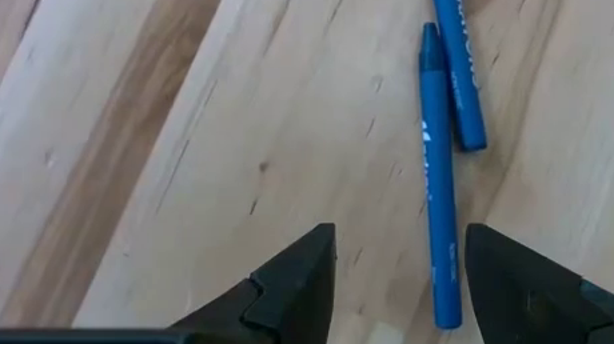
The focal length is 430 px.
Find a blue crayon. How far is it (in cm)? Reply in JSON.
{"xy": [433, 62], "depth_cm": 12.8}
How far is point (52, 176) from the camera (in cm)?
12.0
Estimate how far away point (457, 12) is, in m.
0.130
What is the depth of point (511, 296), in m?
0.080
